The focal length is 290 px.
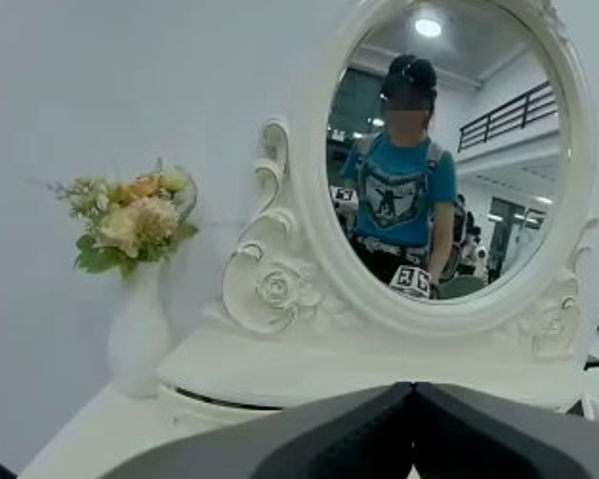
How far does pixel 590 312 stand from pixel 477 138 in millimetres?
455

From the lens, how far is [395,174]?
43.4 centimetres

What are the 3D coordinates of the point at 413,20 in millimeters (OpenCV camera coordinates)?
(158, -371, 388)

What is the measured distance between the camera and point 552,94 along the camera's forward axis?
37.2 cm

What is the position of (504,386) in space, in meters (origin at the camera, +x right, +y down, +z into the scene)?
(0.303, 0.239, 0.339)

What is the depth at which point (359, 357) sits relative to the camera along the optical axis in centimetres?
43.1

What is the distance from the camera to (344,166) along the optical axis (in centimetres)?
43.2

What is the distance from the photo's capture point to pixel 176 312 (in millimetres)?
471

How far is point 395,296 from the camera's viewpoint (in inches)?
16.66

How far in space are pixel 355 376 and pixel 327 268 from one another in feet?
0.526

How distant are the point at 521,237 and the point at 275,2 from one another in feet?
1.939

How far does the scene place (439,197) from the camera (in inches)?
17.06

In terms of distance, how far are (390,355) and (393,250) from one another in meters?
0.174

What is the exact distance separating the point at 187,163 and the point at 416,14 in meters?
0.438

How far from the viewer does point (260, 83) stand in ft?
1.382

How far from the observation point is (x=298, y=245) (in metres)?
0.425

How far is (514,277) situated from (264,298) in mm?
430

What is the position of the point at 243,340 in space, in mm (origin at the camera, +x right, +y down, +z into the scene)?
(-91, 152, 448)
